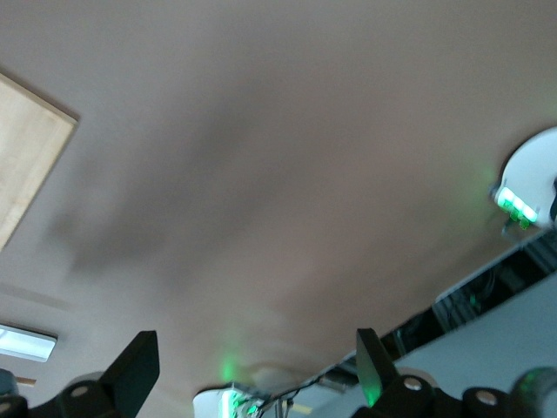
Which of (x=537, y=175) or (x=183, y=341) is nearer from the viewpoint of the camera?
(x=537, y=175)

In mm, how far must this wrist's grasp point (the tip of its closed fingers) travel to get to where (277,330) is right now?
741

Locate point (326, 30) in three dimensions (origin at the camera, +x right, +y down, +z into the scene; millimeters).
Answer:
(62, -242, 449)

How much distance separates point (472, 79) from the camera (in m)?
0.500

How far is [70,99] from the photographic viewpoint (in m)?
0.483

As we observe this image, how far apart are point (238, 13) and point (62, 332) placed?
0.825 metres

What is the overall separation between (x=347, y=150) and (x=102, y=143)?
0.393 metres

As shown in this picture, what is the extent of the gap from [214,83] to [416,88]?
0.300 meters

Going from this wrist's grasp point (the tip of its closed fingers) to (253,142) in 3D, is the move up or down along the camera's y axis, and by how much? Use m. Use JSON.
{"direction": "up", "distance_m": 0.169}

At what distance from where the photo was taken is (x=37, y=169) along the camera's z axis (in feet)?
1.750

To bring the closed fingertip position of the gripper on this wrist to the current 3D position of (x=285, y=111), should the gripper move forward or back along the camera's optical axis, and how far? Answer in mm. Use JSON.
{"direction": "forward", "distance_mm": 351}

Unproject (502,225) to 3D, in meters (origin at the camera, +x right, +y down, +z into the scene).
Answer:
(0.453, 0.030, 0.682)

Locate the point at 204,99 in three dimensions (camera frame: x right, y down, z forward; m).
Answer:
(-0.113, -0.164, 0.497)

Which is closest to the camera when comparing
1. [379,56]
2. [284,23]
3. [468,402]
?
[468,402]

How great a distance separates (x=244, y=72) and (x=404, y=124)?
0.867 feet

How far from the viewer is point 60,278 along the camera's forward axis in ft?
2.291

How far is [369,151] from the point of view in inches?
22.22

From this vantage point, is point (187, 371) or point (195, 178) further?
point (187, 371)

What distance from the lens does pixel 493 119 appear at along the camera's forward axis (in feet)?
1.771

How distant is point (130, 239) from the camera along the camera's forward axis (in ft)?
2.115

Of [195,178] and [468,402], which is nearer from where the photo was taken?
[468,402]

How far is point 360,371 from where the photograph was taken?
14.0cm

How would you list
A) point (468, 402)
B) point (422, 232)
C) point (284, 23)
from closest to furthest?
1. point (468, 402)
2. point (284, 23)
3. point (422, 232)

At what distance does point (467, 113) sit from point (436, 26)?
0.495ft

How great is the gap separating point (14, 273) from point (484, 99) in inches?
36.54

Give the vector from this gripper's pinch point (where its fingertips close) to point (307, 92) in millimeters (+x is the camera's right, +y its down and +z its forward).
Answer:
(51, -234, 335)

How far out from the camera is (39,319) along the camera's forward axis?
77.9cm
